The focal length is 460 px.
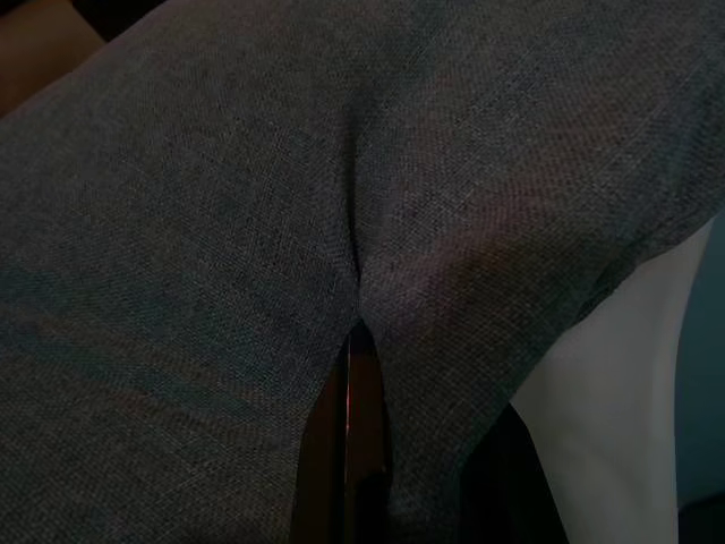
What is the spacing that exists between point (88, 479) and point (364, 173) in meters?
0.084

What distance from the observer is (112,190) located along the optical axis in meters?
0.115

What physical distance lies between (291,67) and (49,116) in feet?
0.238

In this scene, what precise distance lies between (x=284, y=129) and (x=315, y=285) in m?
0.040

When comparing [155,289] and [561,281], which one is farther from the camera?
[155,289]

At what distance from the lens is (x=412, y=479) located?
6.5 cm

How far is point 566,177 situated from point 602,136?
0.037 ft

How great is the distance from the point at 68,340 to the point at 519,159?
106 millimetres

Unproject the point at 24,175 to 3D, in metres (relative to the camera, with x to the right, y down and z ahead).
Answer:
(-0.091, -0.025, 0.123)

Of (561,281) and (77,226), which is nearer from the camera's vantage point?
(561,281)

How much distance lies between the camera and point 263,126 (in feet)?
0.374

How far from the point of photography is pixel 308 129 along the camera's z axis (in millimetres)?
112

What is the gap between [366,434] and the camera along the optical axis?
0.066 m

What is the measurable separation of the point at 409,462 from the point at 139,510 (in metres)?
0.054

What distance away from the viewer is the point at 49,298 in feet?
0.361

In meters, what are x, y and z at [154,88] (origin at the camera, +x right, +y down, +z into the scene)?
(-0.056, -0.048, 0.123)

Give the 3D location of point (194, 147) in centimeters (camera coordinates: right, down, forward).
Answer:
(-4.2, -2.9, 11.4)

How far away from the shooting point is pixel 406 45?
0.374 feet

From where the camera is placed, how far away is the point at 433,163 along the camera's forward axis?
0.096 meters

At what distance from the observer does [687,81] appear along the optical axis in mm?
86

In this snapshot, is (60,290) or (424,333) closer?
(424,333)
